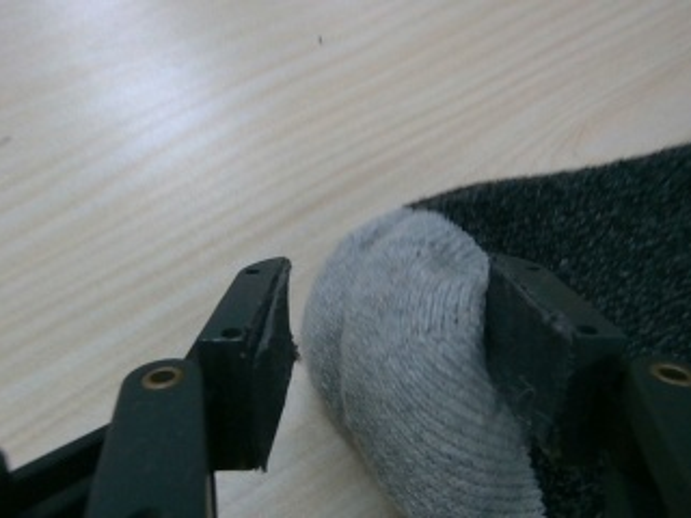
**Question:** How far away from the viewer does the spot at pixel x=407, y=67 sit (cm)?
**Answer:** Roughly 19.8 centimetres.

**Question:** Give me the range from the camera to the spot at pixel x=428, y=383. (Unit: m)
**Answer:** 0.086 metres, roughly.

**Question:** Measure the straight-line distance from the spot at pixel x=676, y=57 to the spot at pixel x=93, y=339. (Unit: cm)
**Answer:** 24.7 centimetres or so.

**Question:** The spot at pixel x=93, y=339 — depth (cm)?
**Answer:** It's about 15.0 centimetres away.

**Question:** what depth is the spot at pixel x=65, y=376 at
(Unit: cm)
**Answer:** Estimated at 14.5 centimetres.

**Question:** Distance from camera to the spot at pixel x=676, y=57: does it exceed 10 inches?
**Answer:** No

